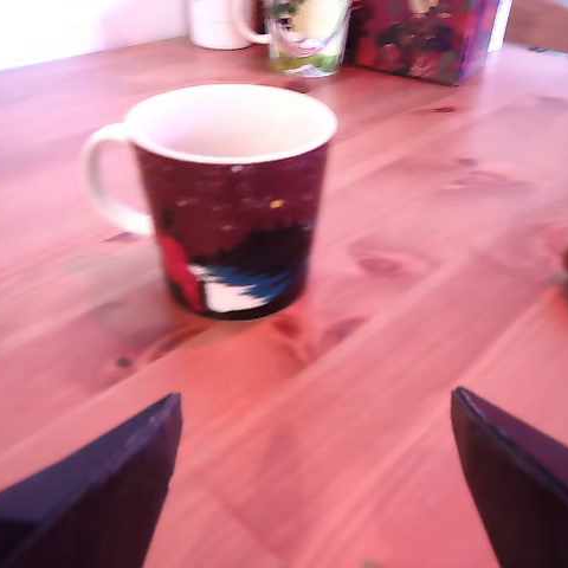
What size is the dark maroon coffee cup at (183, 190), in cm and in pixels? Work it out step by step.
Physical size ≈ 10.4 cm
Edge pixels: (86, 171), (314, 216)
Size in the image = sqrt((314 - 86)^2 + (216 - 171)^2) = 232 px
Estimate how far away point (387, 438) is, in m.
0.189
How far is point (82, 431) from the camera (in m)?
0.188
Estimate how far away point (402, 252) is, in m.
0.283
